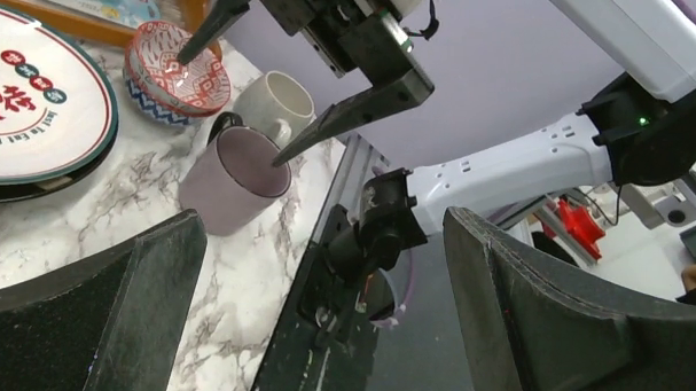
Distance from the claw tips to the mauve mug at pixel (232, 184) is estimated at 28.6 centimetres.
